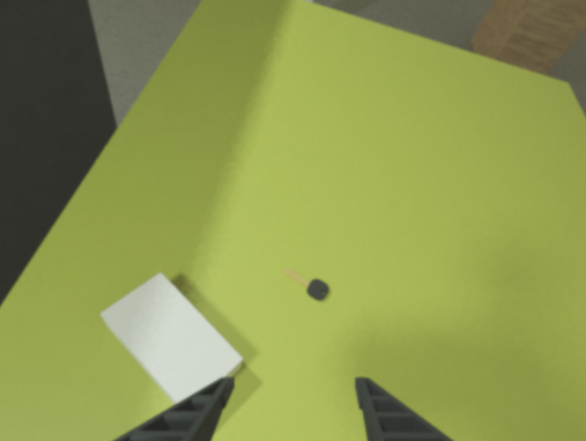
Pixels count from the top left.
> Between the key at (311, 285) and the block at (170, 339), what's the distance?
0.140 m or so.
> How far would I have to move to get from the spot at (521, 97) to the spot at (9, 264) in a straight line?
Close to 1.022 m.
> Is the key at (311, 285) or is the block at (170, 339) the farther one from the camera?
My answer is the key.
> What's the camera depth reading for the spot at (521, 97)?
Roughly 0.687 m from the viewpoint.
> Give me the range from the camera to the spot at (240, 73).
0.553 m from the camera.
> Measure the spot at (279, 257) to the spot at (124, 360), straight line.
About 0.163 m apart.
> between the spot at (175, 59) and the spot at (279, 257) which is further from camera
The spot at (175, 59) lies farther out.
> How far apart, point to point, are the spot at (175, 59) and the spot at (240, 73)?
0.091 m
